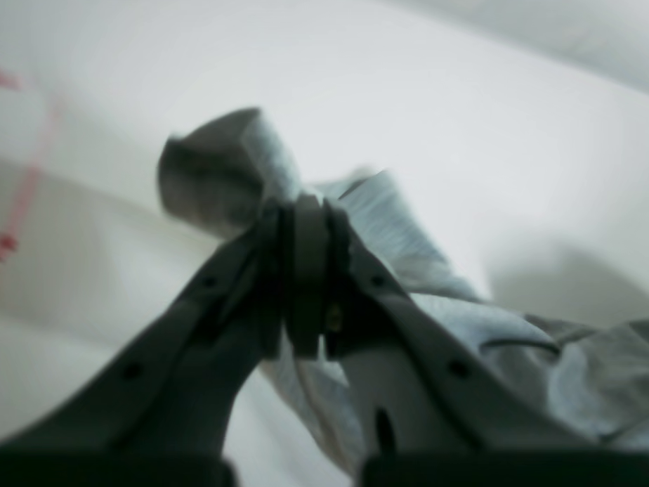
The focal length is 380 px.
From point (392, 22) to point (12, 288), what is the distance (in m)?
0.426

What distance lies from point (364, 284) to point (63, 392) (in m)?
0.202

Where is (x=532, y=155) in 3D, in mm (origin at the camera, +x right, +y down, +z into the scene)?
(213, -90, 407)

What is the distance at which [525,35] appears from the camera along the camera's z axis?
0.481 meters

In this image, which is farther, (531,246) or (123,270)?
(531,246)

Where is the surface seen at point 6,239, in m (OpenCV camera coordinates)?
(-0.193, -0.002, 0.217)

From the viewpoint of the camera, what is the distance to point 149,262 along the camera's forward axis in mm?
241

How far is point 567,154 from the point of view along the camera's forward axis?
0.423 metres

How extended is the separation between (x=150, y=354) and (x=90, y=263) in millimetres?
203

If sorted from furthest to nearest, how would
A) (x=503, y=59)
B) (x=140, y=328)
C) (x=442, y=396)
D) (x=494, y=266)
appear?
(x=503, y=59)
(x=494, y=266)
(x=140, y=328)
(x=442, y=396)

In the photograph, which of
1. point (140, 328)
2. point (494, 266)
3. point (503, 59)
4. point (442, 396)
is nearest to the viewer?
point (442, 396)

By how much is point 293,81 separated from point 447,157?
16.0 cm

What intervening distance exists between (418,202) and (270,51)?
0.193m

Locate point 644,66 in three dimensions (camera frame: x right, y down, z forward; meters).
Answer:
(0.396, -0.220, 0.494)

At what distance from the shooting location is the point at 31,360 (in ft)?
0.654

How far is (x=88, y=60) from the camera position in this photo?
0.282 m

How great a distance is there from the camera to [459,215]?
34.3 cm

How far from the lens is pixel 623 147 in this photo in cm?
45.5

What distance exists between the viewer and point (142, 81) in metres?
0.292

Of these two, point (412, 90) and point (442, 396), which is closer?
point (442, 396)

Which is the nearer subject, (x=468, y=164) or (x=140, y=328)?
(x=140, y=328)

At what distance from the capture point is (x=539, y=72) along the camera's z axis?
1.554 ft

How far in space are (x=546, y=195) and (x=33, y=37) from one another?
18.30 inches
